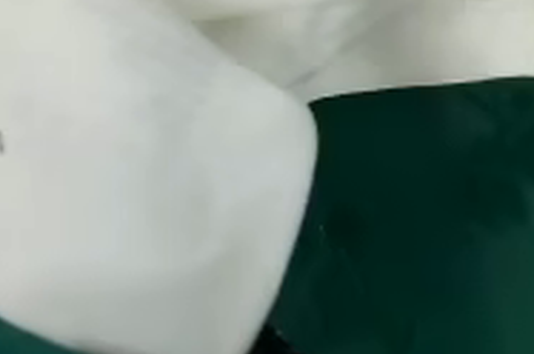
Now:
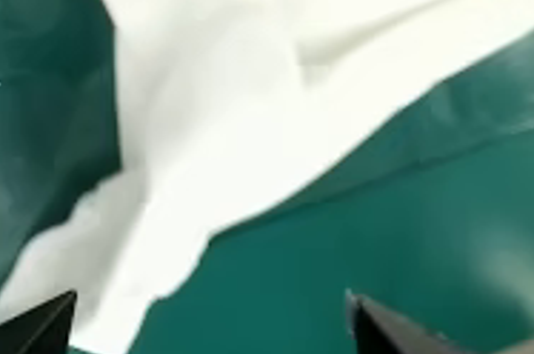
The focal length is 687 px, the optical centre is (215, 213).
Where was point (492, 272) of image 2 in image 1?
out of view
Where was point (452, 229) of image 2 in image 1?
out of view
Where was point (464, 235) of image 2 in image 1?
out of view
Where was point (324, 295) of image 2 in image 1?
out of view
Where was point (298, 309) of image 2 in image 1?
out of view
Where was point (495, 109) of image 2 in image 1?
out of view
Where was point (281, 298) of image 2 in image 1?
out of view
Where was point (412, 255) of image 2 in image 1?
out of view
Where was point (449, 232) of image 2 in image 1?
out of view
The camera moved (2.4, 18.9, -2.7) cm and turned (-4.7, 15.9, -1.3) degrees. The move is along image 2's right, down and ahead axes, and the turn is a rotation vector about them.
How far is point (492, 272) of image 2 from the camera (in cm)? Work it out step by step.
Same point in image 1: out of view, so can't triangulate
Depth by eye: about 50.7 cm
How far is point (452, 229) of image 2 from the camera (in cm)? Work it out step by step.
Same point in image 1: out of view, so can't triangulate
Depth by eye: about 48.3 cm
